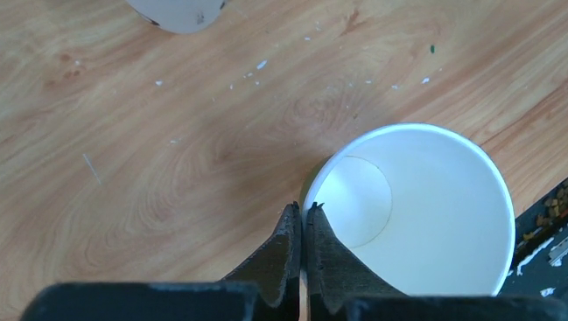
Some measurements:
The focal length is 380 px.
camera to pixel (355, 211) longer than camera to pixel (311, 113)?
no
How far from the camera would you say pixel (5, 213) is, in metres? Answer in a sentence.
I'd say 0.247 meters.
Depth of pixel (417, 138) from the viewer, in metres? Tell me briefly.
Estimated at 0.148 meters.
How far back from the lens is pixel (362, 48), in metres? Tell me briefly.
Roughly 0.279 meters.
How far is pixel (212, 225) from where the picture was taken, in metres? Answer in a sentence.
The camera is 0.264 meters from pixel (212, 225).
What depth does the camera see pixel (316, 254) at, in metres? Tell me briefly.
0.096 meters, roughly.
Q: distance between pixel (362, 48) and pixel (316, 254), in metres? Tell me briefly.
Looks like 0.218 meters.
